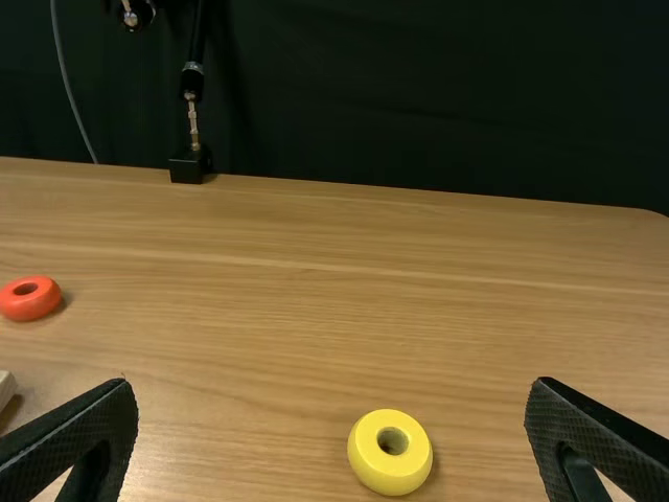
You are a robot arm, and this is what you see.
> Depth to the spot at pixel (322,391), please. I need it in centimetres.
28.6 cm
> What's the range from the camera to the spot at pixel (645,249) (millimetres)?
499 mm
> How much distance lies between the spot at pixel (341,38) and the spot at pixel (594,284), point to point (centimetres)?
48.4 cm
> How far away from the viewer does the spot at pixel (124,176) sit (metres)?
0.591 m
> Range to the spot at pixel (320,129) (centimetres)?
68.3 cm
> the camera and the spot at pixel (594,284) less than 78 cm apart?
yes
